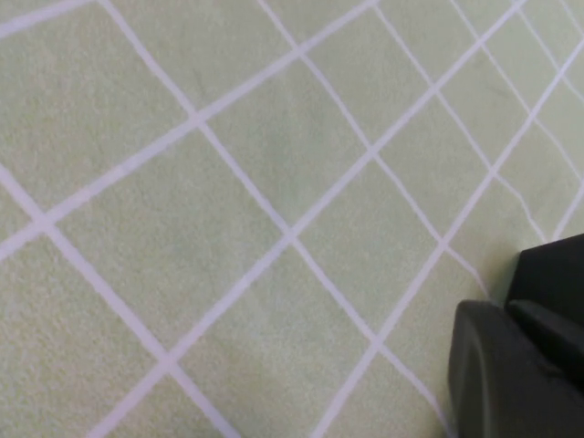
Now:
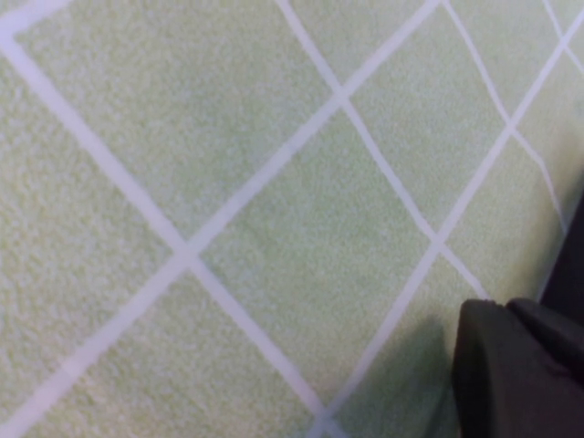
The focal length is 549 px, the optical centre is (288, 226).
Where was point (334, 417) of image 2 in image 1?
out of view
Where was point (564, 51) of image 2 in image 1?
[494, 178]
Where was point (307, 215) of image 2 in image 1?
[263, 327]
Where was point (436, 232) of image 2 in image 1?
[376, 334]
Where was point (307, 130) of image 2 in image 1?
[262, 263]
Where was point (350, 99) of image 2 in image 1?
[298, 237]
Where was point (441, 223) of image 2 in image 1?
[379, 326]
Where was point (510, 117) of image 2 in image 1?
[442, 237]
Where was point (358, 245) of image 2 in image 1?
[306, 348]
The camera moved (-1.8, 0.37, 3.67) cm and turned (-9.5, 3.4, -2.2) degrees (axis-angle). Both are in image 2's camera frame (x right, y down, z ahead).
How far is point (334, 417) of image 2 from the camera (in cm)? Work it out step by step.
Same point in image 1: out of view, so can't triangulate
Depth by eye ≈ 9.7 cm
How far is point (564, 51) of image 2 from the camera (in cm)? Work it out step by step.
Same point in image 1: (494, 178)
Lens distortion: small
Corrected for the turn = (494, 178) rotated by (9.5, -3.4, 2.2) degrees = (466, 94)
Shift in x = 466 − 564 = -98 px
Pixels from centre = 466 − 288 = 178 px
Depth = (focal length × move right − pixels from centre × move ahead) ÷ shift = (549 × (-1.8) − 178 × 3.67) ÷ (-98) = (-988.2 − 653.26) ÷ (-98) = -1641.46 ÷ (-98) = 16.7 cm
